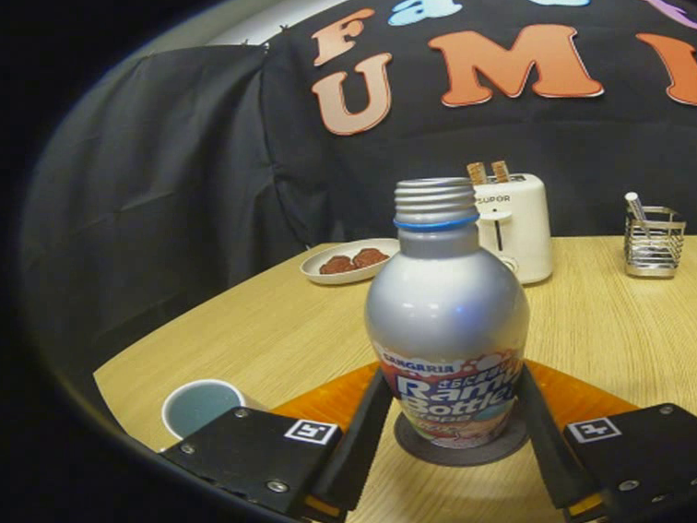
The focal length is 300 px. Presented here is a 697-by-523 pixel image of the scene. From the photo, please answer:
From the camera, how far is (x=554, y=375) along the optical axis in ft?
0.33

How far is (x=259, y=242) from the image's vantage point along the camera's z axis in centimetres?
105.5

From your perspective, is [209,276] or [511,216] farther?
[209,276]

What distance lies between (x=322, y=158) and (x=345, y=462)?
977 mm

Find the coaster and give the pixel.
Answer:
[461,451]

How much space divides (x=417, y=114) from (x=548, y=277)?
572 millimetres

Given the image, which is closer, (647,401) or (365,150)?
(647,401)

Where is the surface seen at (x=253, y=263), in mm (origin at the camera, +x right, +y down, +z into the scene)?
(-356, 9, 1050)

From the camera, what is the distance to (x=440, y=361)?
9.3cm

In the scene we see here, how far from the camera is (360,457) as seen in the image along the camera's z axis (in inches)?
3.23

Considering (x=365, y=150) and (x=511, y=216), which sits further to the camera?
(x=365, y=150)

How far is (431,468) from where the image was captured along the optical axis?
5.75 inches

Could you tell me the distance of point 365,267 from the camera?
573mm

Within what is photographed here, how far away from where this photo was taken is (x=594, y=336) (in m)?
0.20

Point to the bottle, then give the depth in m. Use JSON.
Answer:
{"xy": [447, 324], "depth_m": 0.089}

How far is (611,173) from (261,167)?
3.499 feet

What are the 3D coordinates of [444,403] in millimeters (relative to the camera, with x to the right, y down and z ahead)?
(34, 67, 104)

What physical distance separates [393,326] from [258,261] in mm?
1028

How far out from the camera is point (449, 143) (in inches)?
25.28
